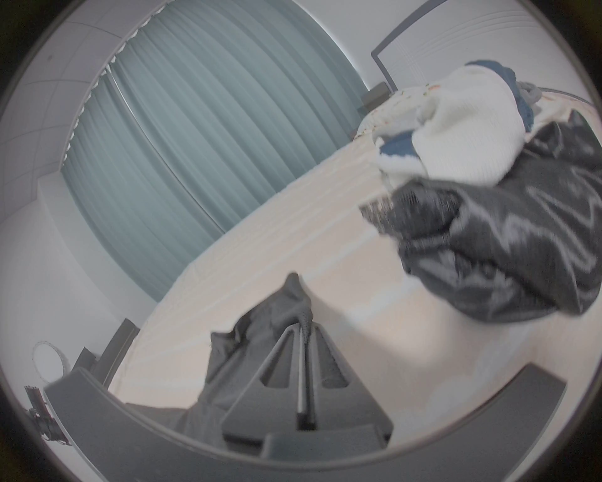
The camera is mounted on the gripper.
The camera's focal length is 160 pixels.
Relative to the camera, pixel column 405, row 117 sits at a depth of 178 mm.
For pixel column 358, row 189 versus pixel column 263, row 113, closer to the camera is pixel column 358, row 189.
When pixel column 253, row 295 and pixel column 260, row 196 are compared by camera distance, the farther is pixel column 260, row 196.
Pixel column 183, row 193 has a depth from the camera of 1210 mm.
